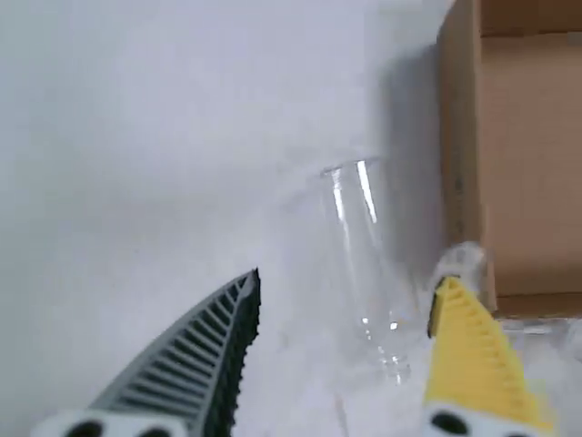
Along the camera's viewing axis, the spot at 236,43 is 0.254 m out.
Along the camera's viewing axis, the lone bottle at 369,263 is 0.233 m out.
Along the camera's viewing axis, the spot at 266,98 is 0.249 m out.
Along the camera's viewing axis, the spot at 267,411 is 0.226 m out.
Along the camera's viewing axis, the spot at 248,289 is 0.120 m out.
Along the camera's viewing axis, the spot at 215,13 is 0.257 m out.
